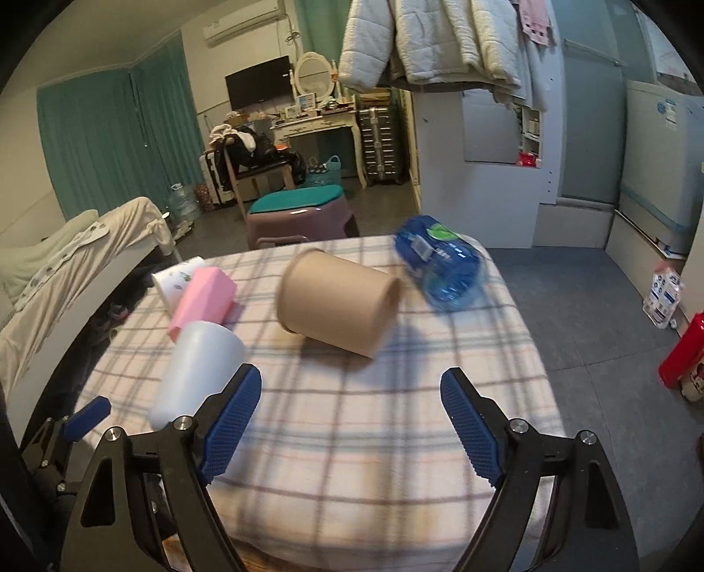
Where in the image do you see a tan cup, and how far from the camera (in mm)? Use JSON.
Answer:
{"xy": [338, 302], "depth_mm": 209}

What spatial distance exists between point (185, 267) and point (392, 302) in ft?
0.98

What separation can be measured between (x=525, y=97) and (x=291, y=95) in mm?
2203

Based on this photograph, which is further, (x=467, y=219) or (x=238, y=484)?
(x=467, y=219)

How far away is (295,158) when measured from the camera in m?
1.61

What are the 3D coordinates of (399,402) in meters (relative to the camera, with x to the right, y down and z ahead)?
(0.038, 0.085, 0.203)

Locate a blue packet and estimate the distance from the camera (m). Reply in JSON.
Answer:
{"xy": [440, 269], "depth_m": 0.248}

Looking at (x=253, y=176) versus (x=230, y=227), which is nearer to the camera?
(x=253, y=176)

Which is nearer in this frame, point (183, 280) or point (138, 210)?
point (183, 280)

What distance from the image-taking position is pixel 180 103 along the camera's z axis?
214.7cm

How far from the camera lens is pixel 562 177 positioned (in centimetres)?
95.9

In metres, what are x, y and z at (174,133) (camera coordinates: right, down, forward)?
(-2.238, -2.036, 2.410)

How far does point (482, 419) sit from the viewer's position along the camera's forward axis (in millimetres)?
73

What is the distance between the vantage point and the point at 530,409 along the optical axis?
0.17 m

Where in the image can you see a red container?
(684, 357)

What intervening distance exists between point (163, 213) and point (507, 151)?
359.0 cm

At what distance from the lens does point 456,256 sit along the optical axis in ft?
0.81

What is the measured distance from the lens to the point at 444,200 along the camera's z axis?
1132 millimetres

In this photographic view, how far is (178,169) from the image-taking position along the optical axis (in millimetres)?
2721

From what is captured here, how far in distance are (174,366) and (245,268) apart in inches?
10.10
